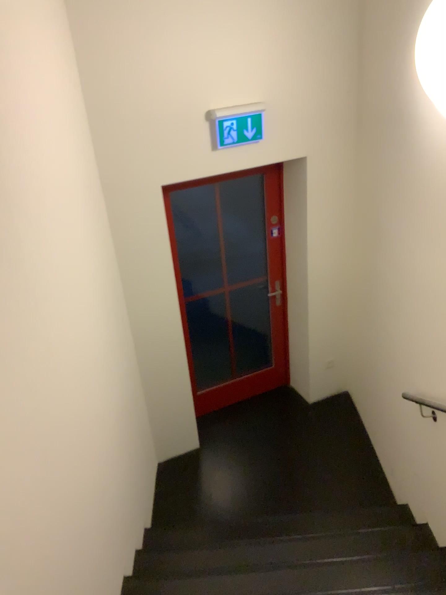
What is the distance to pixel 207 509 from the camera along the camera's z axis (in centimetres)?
337

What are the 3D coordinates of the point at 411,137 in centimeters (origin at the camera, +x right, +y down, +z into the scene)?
(93, -75, 244)

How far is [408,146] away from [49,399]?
2.03 meters

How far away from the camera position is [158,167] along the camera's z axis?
9.71ft

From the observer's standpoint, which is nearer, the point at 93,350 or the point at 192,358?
the point at 93,350

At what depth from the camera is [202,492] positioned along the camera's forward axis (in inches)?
139

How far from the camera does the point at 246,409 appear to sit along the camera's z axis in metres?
4.33

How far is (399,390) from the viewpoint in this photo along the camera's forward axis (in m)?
2.95

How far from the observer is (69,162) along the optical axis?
2264 millimetres

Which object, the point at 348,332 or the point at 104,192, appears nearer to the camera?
the point at 104,192

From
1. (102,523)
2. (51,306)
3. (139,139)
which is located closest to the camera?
(51,306)

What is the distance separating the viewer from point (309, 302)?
3951 millimetres

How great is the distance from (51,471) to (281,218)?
2.50 metres

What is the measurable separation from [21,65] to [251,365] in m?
3.39

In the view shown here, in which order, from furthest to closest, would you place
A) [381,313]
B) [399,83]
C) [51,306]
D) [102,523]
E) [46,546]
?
[381,313], [399,83], [102,523], [51,306], [46,546]

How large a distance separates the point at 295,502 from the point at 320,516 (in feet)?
0.83

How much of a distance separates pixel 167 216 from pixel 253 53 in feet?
3.54

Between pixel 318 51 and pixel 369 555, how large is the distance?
9.52 feet

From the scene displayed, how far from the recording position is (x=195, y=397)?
416 centimetres

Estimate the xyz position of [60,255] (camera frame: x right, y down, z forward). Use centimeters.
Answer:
(-64, -14, 198)

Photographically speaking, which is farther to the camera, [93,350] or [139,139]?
[139,139]

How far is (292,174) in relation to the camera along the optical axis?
3.45 meters

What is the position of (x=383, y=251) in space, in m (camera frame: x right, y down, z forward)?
(0.99, -0.24, 3.05)
